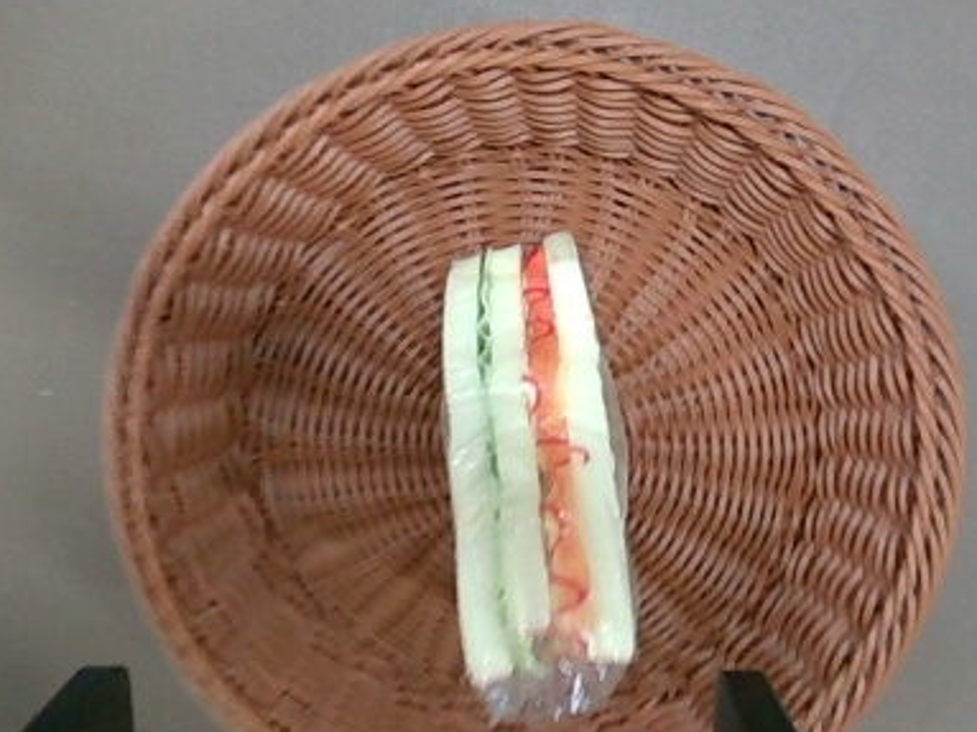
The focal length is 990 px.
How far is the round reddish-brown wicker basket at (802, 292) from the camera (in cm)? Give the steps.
Real size ~ 28.7 cm
Opposite edges: (177, 655), (892, 214)
Size in pixels = sqrt((892 - 177)**2 + (655 - 214)**2) = 840 px
Distance = focal length * real size / size in pixels = 990 * 28.7 / 840 = 33.8 cm
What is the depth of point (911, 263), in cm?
31.6
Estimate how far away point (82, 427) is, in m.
0.397
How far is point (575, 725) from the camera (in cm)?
38.7
